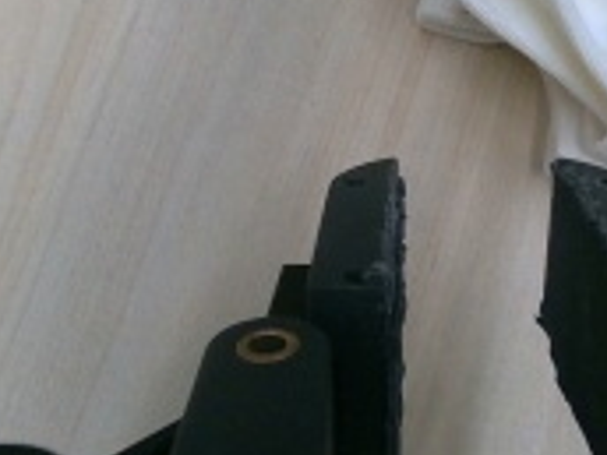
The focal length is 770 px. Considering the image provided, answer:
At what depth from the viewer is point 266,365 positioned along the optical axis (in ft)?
0.218

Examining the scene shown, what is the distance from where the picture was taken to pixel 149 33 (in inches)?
6.42

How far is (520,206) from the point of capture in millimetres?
149

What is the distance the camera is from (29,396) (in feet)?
0.492

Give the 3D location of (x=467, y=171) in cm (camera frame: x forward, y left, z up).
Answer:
(15.1, -3.3, 1.1)

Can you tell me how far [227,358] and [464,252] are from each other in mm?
89

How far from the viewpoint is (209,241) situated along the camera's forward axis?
0.153 meters

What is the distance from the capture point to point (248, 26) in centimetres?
16.2

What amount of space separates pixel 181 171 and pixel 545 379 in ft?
0.267

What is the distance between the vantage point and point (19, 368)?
0.496 feet

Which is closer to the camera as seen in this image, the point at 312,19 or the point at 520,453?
the point at 520,453

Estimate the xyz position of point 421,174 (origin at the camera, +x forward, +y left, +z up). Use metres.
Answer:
(0.152, -0.024, 0.011)

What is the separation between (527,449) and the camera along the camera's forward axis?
0.140 meters

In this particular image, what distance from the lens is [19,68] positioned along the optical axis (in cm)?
16.4

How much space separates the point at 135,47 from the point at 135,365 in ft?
0.210

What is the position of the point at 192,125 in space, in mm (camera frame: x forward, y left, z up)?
(158, 22, 21)

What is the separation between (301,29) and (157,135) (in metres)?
0.037

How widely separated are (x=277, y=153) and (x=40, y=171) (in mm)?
46

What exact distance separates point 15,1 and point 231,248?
0.071 meters
